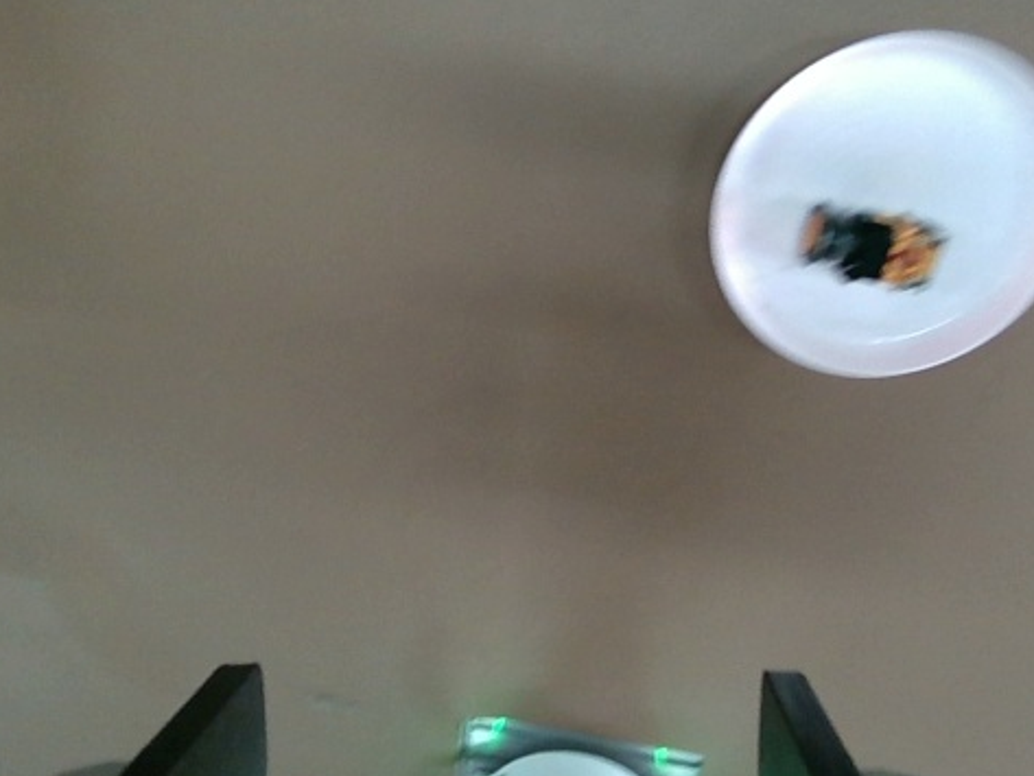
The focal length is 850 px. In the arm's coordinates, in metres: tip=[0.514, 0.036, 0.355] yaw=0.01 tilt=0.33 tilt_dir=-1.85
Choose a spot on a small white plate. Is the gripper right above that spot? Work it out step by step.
Small white plate: at (936, 130)
Going straight down, the gripper lands at: (610, 226)
Offset right in the picture ≈ 0.171 m
Offset up in the picture ≈ 0.057 m
Picture right, in the arm's axes = (cos(yaw), sin(yaw)) = (cos(0.01), sin(0.01)) = (1.000, 0.010)
Picture up, in the arm's axes = (-sin(yaw), cos(yaw)) = (-0.010, 1.000)
Move = offset right · picture right + offset up · picture up = 0.171 · (1.000, 0.010) + 0.057 · (-0.010, 1.000) = (0.170, 0.059) m
New position = tip + move = (0.514, 0.036) + (0.170, 0.059) = (0.684, 0.095) m
Length of the move = √(0.170² + 0.059²) = 0.180 m
Lined up (within 0.02 m)? 0.180 ≥ 0.02, so no
